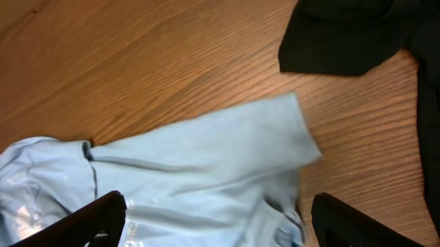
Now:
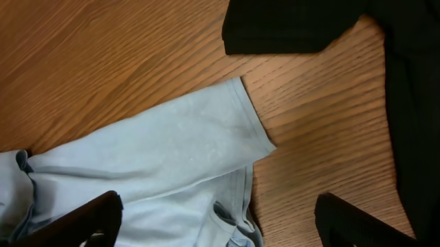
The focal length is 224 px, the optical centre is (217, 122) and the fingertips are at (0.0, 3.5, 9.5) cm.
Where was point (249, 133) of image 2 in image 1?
[298, 140]
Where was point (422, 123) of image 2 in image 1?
out of view
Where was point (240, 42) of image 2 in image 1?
[294, 63]
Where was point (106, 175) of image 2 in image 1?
[162, 168]
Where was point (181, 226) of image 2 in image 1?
[230, 216]
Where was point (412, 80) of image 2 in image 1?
out of view
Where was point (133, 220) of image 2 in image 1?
[185, 209]
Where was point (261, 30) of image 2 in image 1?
[312, 54]
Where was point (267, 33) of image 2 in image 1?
[317, 57]
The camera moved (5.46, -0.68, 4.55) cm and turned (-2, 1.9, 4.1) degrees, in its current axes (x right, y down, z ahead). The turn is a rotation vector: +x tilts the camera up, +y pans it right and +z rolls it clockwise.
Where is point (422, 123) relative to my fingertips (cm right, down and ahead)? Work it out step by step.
Same point in image 1: out of view, so can't triangulate
Depth by eye ≈ 19.0 cm
Right of the camera ≈ 17.6 cm
Down from the camera ≈ 0.1 cm
From the fingertips = (right, down, depth) - fingertips = (17.6, 0.1, 19.0) - (0.0, 3.5, 9.5) = (17.6, -3.4, 9.5) cm
If I closed now, would that point be between the fingertips? no
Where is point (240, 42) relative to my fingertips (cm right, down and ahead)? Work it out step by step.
Same point in image 1: (294, 63)
Lens distortion: small
Without the rotation = (294, 63) rotated by (2, -1.9, -4.1) degrees = (282, 50)
Disparity in x = 282 - 240 = 42 px
Pixels from centre = 282 - 217 = 65 px
Depth = (focal length * move right - pixels from centre * move ahead) / disparity = (224 * 5.46 - 65 * 4.55) / 42 = (1223.04 - 295.75) / 42 = 927.29 / 42 = 22.1 cm
Right of the camera = (x - centre x) * depth / focal length = (240 - 217) * 22.1 / 224 = 2.3 cm
Down from the camera = (y - centre y) * depth / focal length = (42 - 122) * 22.1 / 224 = -7.9 cm
From the fingertips = (right, down, depth) - fingertips = (2.3, -7.9, 22.1) - (0.0, 3.5, 9.5) = (2.3, -11.4, 12.6) cm
If I closed now, would that point be between the fingertips? no
